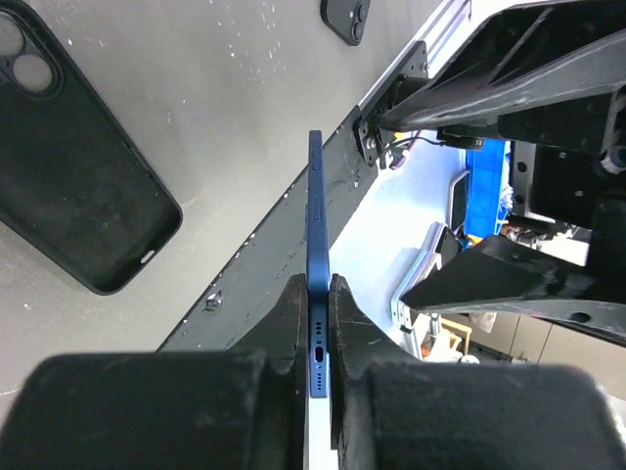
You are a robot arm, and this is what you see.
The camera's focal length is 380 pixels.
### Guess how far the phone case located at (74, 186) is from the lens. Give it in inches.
8.3 in

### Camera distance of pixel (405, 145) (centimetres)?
56.2 cm

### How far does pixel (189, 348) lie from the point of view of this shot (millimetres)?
317 mm

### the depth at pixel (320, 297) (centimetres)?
11.7 cm

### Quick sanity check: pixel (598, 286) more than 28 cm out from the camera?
no

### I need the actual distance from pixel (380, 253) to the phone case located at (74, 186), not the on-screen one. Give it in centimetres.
46.2 cm

